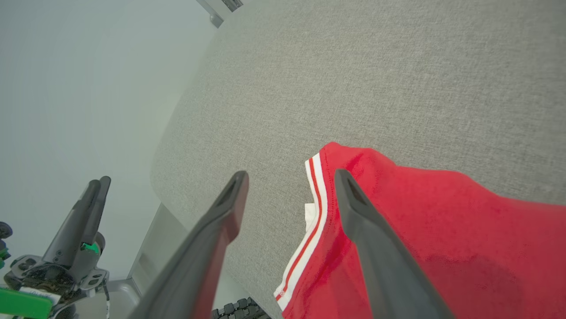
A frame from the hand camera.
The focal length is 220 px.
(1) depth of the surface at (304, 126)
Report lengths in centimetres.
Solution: 25
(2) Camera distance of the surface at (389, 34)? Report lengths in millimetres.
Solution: 231
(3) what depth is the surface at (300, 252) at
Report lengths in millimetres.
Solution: 181
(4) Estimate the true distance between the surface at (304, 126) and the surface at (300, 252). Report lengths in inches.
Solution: 5
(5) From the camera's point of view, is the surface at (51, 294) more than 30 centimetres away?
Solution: no
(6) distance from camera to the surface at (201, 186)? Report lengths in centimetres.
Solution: 35
